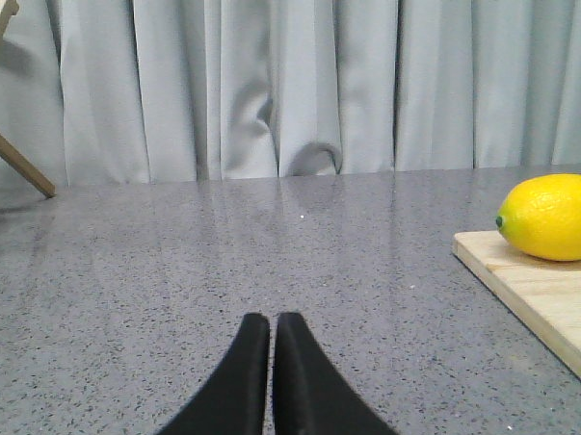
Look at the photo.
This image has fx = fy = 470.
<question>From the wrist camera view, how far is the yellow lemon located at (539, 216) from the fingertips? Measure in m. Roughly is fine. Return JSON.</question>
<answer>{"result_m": 0.29}</answer>
